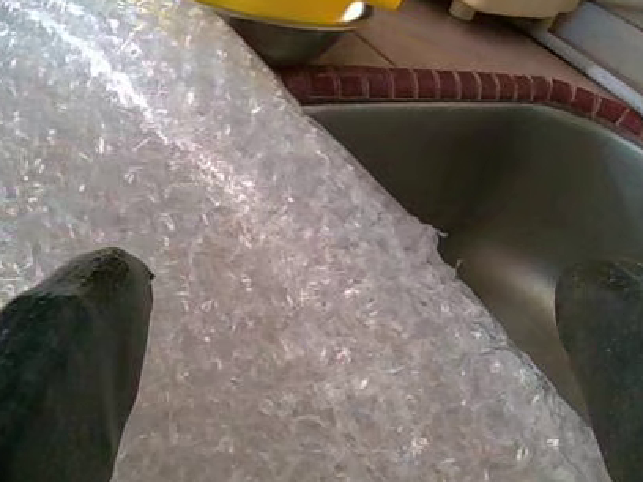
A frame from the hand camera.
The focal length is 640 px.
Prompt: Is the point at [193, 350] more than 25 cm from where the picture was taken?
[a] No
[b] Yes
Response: a

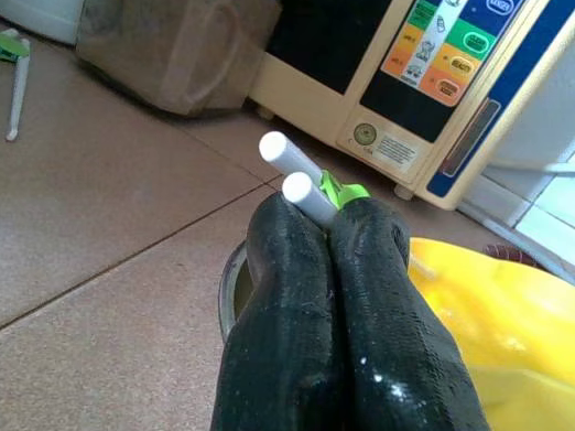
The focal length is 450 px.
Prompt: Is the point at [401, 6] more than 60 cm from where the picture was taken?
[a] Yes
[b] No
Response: b

